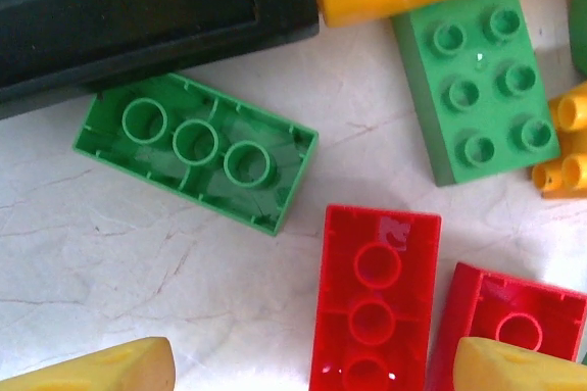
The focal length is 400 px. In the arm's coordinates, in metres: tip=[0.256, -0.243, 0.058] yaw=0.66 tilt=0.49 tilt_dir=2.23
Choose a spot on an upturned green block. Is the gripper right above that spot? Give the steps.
Upturned green block: at (199, 148)
Spot straight below the gripper: (313, 334)
Offset right in the picture ~ -0.037 m
Offset up in the picture ~ 0.057 m
Picture right, in the arm's axes = (cos(yaw), sin(yaw)) = (cos(0.66), sin(0.66)) = (0.790, 0.613)
Picture up, in the arm's axes = (-sin(yaw), cos(yaw)) = (-0.613, 0.790)
Move = offset right * picture right + offset up * picture up = -0.037 * (0.790, 0.613) + 0.057 * (-0.613, 0.790) = (-0.064, 0.022) m
Goal = tip + move = (0.256, -0.243) + (-0.064, 0.022) = (0.192, -0.221) m
Length of the move = sqrt((-0.064)**2 + 0.022**2) = 0.068 m
Lined up (within 0.02 m)? 0.068 >= 0.02, so no
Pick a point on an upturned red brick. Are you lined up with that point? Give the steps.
Upturned red brick: at (373, 320)
Spot straight below the gripper: (313, 334)
Offset right in the picture ~ 0.017 m
Offset up in the picture ~ 0.004 m
Picture right, in the arm's axes = (cos(yaw), sin(yaw)) = (cos(0.66), sin(0.66)) = (0.790, 0.613)
Picture up, in the arm's axes = (-sin(yaw), cos(yaw)) = (-0.613, 0.790)
Move = offset right * picture right + offset up * picture up = 0.017 * (0.790, 0.613) + 0.004 * (-0.613, 0.790) = (0.011, 0.014) m
Goal = tip + move = (0.256, -0.243) + (0.011, 0.014) = (0.267, -0.229) m
Length of the move = sqrt(0.011**2 + 0.014**2) = 0.018 m
Lined up (within 0.02 m)? 0.018 < 0.02, so yes
